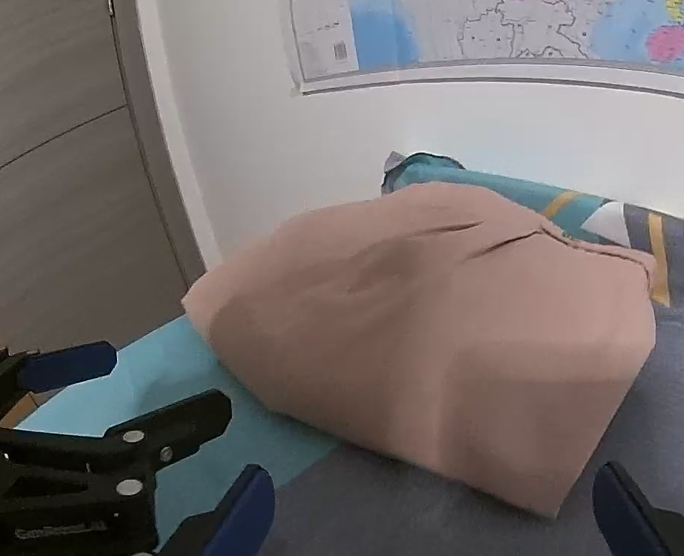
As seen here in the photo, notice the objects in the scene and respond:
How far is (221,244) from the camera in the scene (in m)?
1.28

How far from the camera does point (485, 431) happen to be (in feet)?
0.55

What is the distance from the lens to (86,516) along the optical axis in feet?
0.30

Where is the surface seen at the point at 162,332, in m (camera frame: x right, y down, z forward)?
(-0.151, 0.039, 0.359)

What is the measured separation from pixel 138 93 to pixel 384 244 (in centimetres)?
114.9

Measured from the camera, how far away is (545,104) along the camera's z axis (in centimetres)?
32.4

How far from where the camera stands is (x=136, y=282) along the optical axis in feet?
3.96

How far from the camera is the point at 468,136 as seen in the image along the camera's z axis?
408 mm

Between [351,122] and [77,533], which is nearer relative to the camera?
[77,533]

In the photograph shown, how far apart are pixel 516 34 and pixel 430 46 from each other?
0.10 metres

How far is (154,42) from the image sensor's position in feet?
3.62

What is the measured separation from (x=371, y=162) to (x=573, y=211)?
11.21 inches

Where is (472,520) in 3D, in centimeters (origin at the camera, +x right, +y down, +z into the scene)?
(5.1, 9.8, 16.1)

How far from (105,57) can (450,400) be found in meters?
1.31

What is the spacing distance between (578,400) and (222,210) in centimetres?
108.3

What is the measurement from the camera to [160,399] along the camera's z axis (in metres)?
0.28

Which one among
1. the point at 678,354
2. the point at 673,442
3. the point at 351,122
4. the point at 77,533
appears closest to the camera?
the point at 77,533

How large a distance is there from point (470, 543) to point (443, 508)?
2.1 centimetres

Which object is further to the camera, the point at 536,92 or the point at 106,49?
the point at 106,49

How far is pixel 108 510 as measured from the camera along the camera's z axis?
0.307ft

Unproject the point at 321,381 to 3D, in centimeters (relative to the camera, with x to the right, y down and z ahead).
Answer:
(-1.0, 4.8, 21.2)

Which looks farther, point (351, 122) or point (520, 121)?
point (351, 122)

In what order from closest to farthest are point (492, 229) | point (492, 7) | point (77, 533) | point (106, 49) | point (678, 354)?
1. point (77, 533)
2. point (678, 354)
3. point (492, 229)
4. point (492, 7)
5. point (106, 49)
